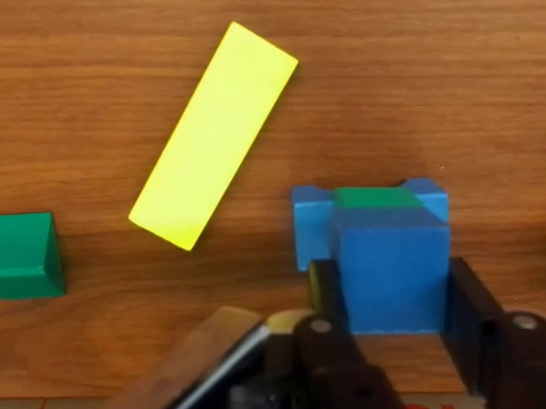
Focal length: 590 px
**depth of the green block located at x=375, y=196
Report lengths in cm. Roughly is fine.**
I'd say 21 centimeters.

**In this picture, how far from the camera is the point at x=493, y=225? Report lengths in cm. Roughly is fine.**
Looks like 26 centimeters.

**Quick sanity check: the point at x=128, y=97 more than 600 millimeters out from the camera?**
No.

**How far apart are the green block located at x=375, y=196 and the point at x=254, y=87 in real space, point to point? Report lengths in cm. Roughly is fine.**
6 centimeters

